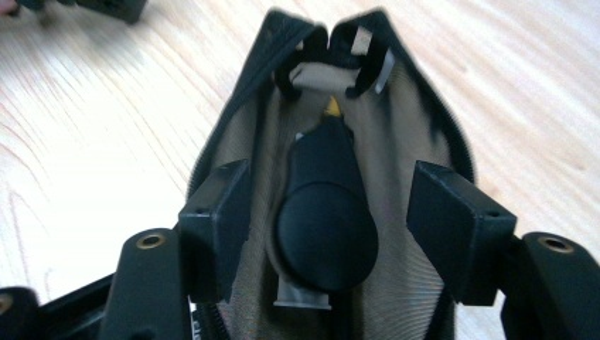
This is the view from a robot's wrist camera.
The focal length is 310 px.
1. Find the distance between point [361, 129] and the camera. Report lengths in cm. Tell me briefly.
Point [361, 129] lies at roughly 19.6 centimeters from the camera.
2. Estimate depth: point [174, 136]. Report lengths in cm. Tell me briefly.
Point [174, 136] has a depth from the camera of 18.8 centimeters.
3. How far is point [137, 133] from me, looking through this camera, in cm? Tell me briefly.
The distance between the lens and point [137, 133] is 18.7 centimeters.
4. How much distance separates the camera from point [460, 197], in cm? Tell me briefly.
Point [460, 197] lies at roughly 7.3 centimeters from the camera.
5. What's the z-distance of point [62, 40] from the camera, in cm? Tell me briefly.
Looking through the camera, point [62, 40] is about 21.1 centimeters away.
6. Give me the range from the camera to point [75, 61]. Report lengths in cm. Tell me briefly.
The camera's distance to point [75, 61] comes out to 20.4 centimeters.
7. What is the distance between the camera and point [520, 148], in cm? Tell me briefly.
Looking through the camera, point [520, 148] is about 20.2 centimeters away.
